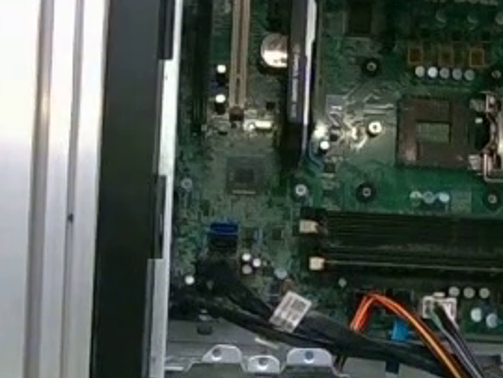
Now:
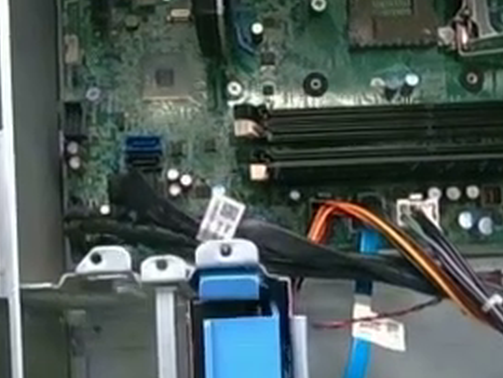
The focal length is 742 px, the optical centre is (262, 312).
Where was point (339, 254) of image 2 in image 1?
[376, 341]
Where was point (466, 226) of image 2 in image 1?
[476, 319]
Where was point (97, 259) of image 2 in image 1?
[217, 353]
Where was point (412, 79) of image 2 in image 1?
[444, 195]
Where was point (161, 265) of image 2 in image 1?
[262, 361]
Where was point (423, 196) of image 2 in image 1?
[445, 294]
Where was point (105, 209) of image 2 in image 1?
[189, 279]
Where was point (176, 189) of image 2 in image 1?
[248, 269]
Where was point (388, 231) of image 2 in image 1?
[415, 325]
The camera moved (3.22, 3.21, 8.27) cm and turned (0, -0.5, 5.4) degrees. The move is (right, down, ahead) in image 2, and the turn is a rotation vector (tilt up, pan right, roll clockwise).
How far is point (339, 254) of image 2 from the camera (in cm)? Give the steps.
In image 1: (376, 341)
Lens distortion: small
Without the rotation = (376, 341) rotated by (0, 0.5, -5.4) degrees = (385, 330)
Parallax in y = 330 - 254 = 76 px
Pixels from centre = 330 - 312 = 18 px
Depth = (focal length × move down - pixels from centre × move ahead) / parallax = (742 × 3.21 - 18 × 8.27) / 76 = (2381.82 - 148.86) / 76 = 2232.96 / 76 = 29.4 cm
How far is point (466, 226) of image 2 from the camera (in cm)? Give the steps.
In image 1: (476, 319)
Lens distortion: small
Without the rotation = (476, 319) rotated by (0, 0.5, -5.4) degrees = (483, 298)
Parallax in y = 298 - 226 = 72 px
Pixels from centre = 298 - 312 = -14 px
Depth = (focal length × move down - pixels from centre × move ahead) / parallax = (742 × 3.21 - (-14) × 8.27) / 72 = (2381.82 - (-115.78)) / 72 = 2497.6 / 72 = 34.7 cm
